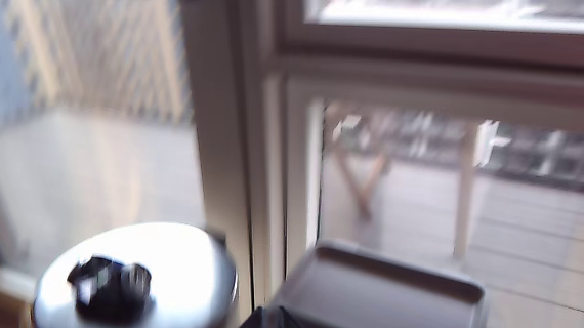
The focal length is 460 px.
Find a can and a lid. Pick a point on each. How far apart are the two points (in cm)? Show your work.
Can: pixel (112, 284), depth: about 63.4 cm
Lid: pixel (184, 273), depth: about 72.0 cm
Difference across the image: about 8.4 cm
Depth difference = 72.0 - 63.4 = 8.6 cm
Distance = sqrt(difference across the image^2 + depth difference^2) = sqrt(8.4^2 + 8.6^2) = 12.0 cm
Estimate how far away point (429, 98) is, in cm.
64.4
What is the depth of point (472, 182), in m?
0.777
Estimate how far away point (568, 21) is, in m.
0.556
